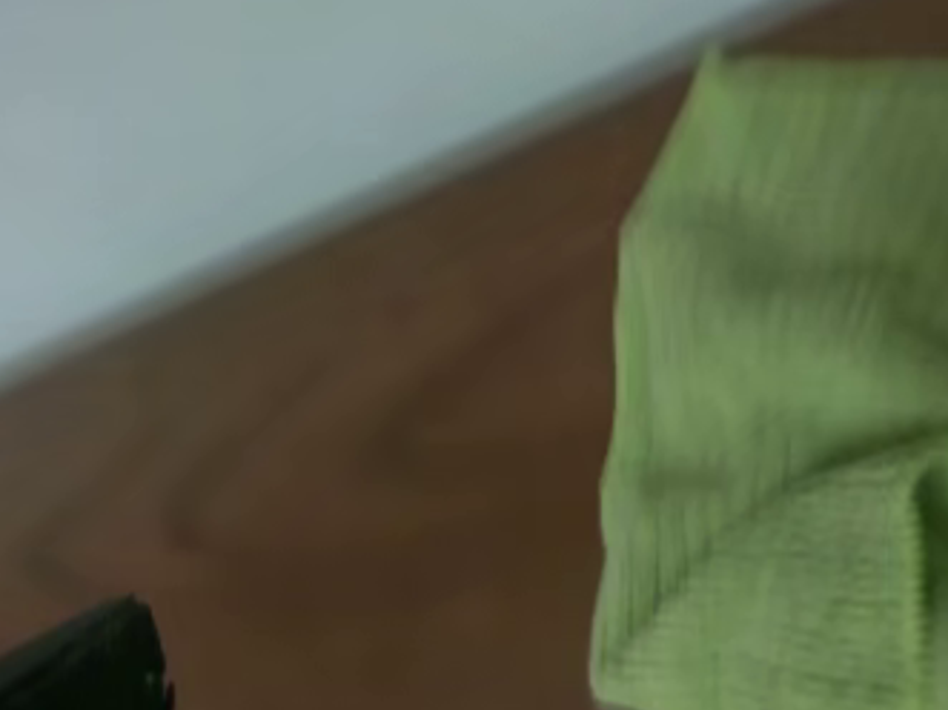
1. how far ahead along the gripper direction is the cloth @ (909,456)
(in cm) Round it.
12 cm more.
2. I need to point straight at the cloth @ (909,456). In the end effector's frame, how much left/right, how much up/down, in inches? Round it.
The gripper should go 3 in to the right and 2 in down.
